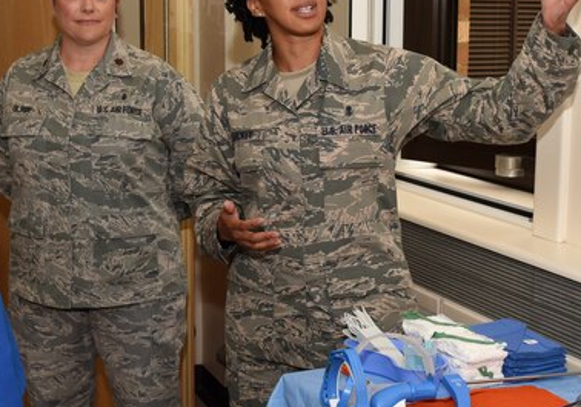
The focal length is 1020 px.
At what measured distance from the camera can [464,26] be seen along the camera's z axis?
3001mm

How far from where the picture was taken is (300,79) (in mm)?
2164

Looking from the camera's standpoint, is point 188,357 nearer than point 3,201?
Yes

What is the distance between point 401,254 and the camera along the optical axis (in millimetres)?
2185

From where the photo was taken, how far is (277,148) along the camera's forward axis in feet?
6.94

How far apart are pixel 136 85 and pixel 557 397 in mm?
1331

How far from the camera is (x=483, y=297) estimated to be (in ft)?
7.58

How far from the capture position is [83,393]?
263cm

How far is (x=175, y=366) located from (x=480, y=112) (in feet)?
3.49

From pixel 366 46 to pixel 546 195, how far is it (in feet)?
1.68

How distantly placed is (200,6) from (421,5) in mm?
676

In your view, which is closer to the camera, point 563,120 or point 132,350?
point 563,120

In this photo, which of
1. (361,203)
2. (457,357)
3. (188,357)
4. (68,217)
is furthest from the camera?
(188,357)

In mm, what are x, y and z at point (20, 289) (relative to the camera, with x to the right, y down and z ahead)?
(-687, 219, 2578)

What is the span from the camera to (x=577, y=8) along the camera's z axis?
2.09m

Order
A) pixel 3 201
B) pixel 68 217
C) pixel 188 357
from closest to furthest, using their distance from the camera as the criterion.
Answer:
pixel 68 217 < pixel 188 357 < pixel 3 201

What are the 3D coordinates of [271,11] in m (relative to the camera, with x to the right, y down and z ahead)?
(-0.04, -0.41, 2.20)

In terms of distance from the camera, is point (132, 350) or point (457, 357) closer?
point (457, 357)

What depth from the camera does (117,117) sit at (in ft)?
8.18

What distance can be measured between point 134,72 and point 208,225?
525 millimetres

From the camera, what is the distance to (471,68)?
298 centimetres

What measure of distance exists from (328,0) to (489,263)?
70 cm

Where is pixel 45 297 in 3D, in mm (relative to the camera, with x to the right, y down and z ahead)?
(-609, 233, 2514)
